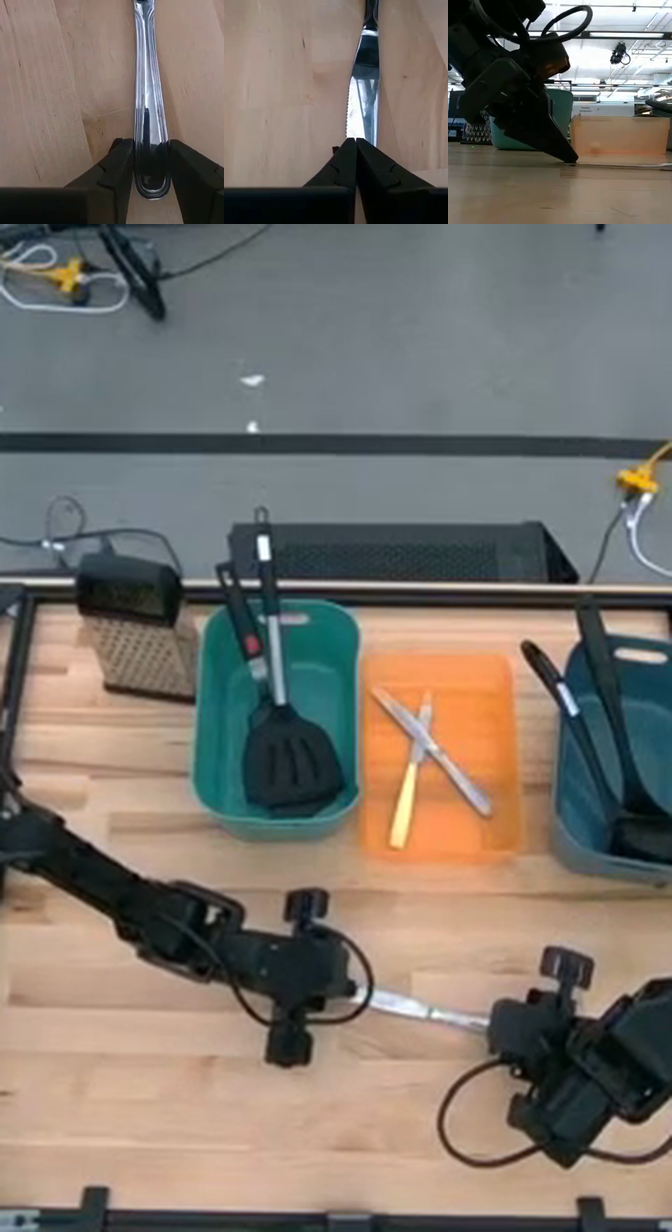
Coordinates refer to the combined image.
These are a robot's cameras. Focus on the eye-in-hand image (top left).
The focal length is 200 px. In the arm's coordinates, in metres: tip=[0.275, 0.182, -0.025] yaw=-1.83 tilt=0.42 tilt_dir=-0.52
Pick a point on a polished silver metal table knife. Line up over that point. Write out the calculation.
Polished silver metal table knife: pixel (147, 93)
Where the gripper would land: (154, 147)
Offset right in the picture ≈ -0.004 m
Offset up in the picture ≈ 0.028 m
Picture right, in the arm's axes = (cos(yaw), sin(yaw)) = (cos(-1.83), sin(-1.83)) = (-0.256, -0.967)
Picture up, in the arm's axes = (-sin(yaw), cos(yaw)) = (0.967, -0.256)
Move = offset right × picture right + offset up × picture up = -0.004 × (-0.256, -0.967) + 0.028 × (0.967, -0.256) = (0.028, -0.003) m
Target = tip + move = (0.275, 0.182) + (0.028, -0.003) = (0.303, 0.179) m
Length of the move = √(0.028² + (-0.003)²) = 0.028 m
Lined up already (within 0.02 m)? 0.028 ≥ 0.02, so no
